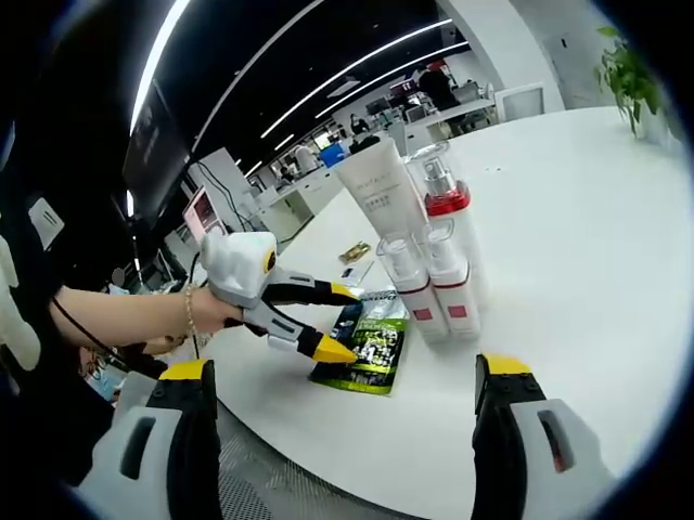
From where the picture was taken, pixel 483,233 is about 29.7 cm away.
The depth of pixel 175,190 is 61.4 cm.
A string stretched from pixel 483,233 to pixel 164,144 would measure 85.5 cm.
